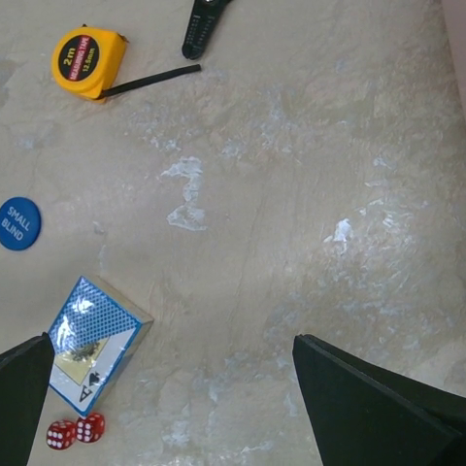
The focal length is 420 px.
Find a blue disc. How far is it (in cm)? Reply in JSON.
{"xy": [16, 222], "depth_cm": 38.0}
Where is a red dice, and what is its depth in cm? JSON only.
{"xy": [90, 426], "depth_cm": 32.7}
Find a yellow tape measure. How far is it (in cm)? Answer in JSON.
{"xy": [87, 57], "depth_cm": 34.5}
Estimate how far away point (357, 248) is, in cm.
28.7
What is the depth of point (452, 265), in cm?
26.7
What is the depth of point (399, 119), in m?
0.283
